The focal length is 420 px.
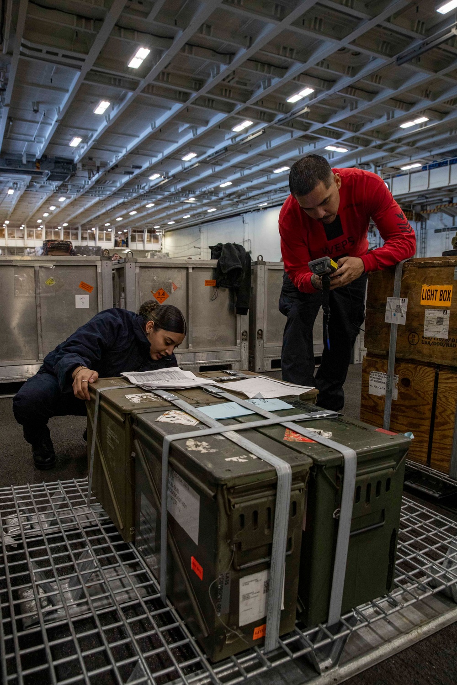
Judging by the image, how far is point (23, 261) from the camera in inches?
170

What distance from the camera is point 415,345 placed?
2.14 m

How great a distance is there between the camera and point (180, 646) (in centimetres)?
110

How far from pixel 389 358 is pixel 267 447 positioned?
1463 mm

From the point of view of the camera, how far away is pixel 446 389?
2008 millimetres

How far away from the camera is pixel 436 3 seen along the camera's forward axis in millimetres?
5309

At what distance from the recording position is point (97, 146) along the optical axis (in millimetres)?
11508

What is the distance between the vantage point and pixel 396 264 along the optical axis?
218cm

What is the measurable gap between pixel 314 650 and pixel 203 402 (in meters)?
0.74

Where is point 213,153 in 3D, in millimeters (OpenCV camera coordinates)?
(-413, -5105, 11398)

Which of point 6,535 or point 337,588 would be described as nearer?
point 337,588

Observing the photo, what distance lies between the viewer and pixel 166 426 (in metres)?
1.13

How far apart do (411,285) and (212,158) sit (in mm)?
10945

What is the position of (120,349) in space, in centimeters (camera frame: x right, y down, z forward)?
(-57, 4, 225)

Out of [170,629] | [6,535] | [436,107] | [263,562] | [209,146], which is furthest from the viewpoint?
[209,146]

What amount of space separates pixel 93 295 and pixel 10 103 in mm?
6568

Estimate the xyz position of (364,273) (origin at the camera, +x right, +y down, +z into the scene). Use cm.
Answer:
(74, -38, 229)

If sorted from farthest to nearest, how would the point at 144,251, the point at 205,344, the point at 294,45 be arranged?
1. the point at 144,251
2. the point at 294,45
3. the point at 205,344

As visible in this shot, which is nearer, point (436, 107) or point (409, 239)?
point (409, 239)

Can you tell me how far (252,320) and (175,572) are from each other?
4.37 m

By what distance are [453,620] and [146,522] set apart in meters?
0.93

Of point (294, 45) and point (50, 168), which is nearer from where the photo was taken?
point (294, 45)

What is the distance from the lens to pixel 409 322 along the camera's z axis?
7.10ft
